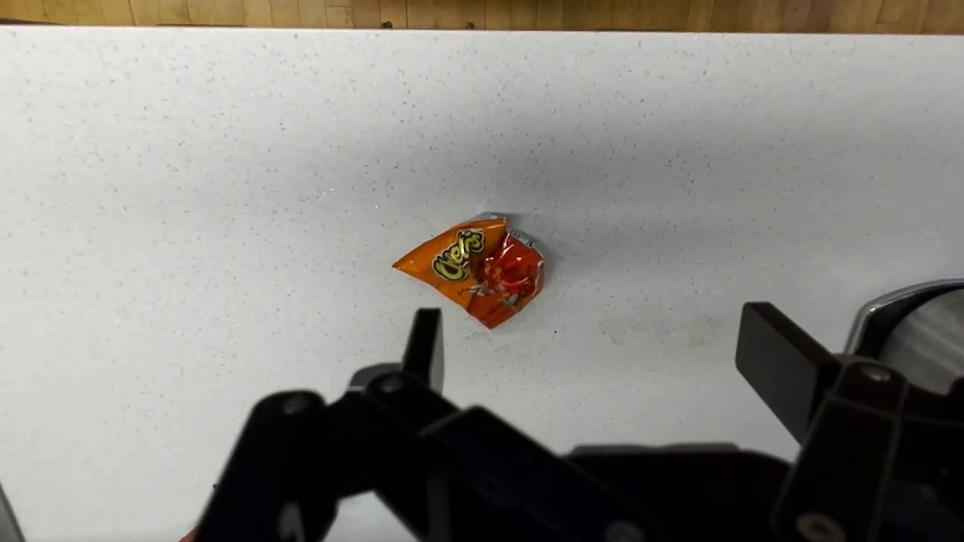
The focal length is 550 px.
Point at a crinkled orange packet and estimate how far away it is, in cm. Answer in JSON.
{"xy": [480, 262], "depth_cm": 49.6}
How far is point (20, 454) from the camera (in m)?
0.586
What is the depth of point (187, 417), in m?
0.583
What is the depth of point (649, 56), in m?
0.467
